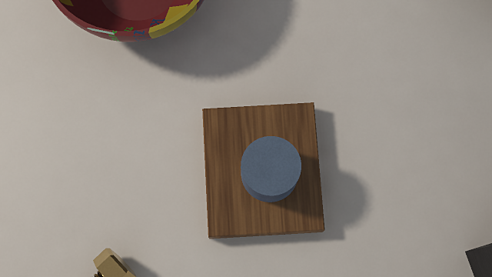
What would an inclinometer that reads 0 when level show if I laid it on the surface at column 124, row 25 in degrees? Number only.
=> 41
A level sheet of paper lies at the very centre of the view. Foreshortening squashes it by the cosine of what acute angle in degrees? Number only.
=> 13
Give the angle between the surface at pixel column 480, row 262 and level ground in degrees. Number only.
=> 90
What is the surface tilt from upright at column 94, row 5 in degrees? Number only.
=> 50
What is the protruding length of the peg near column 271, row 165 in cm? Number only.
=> 2
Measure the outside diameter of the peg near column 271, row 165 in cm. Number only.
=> 3
